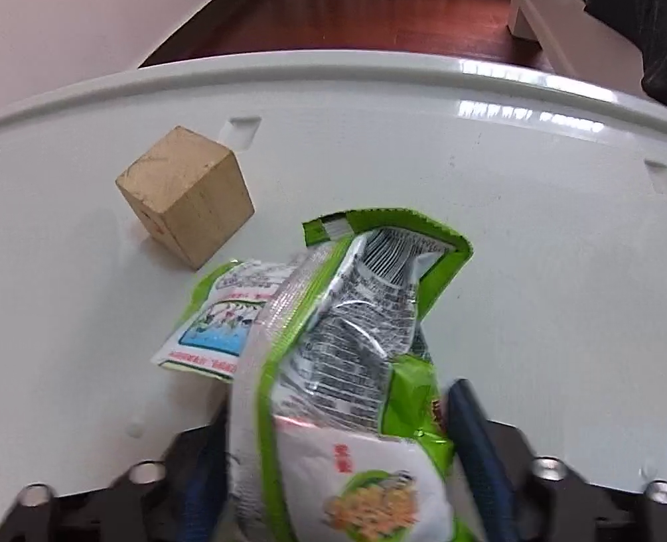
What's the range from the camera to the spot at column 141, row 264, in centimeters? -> 15.7
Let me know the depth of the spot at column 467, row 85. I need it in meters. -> 0.206
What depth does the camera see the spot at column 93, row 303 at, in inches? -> 5.8
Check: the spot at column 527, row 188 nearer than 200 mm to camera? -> yes
